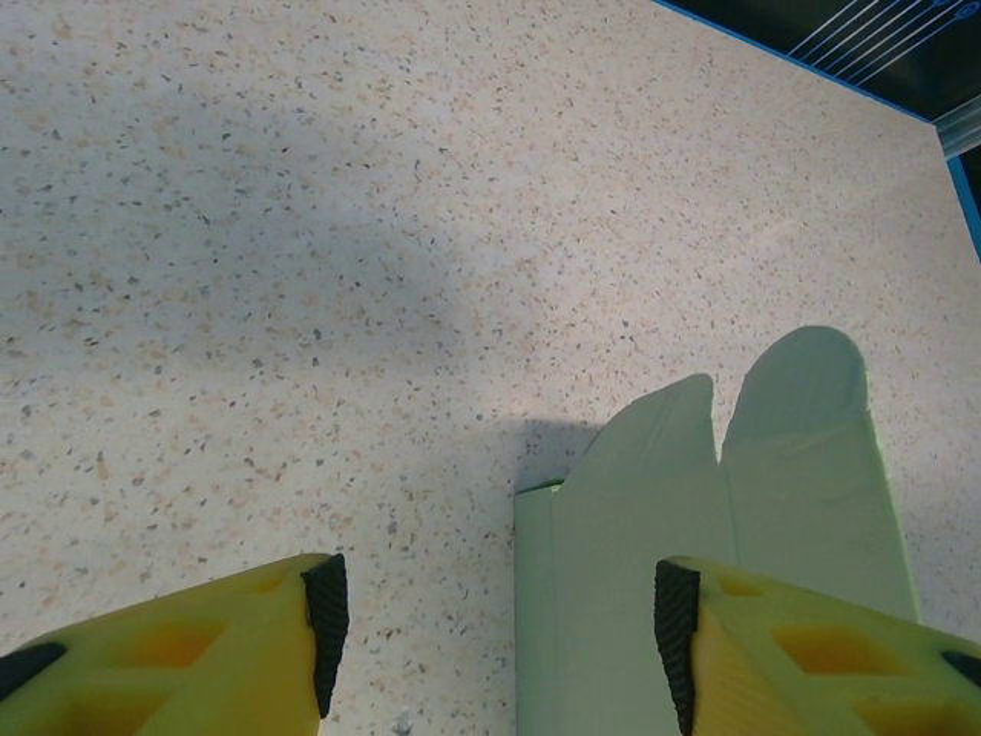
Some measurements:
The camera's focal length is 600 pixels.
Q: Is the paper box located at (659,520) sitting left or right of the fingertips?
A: Looks like right.
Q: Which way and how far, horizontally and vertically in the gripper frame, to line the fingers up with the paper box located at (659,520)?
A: The gripper should go 4.2 cm right and 3.3 cm down.
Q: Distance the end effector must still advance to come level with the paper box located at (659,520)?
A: Close to 5.4 cm.
